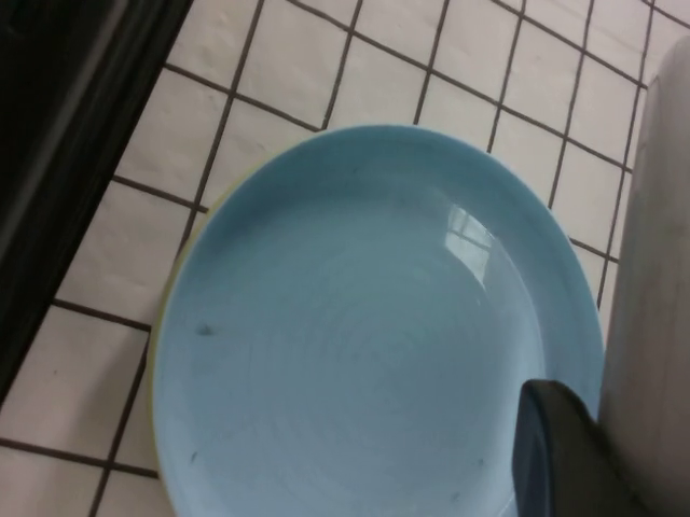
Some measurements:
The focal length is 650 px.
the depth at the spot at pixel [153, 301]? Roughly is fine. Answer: About 25 cm.
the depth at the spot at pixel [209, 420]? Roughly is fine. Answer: About 24 cm.
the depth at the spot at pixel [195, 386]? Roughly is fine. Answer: About 24 cm.
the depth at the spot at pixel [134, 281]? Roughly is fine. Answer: About 25 cm.
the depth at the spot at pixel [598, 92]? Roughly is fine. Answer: About 37 cm.
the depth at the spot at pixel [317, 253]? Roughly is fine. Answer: About 26 cm.
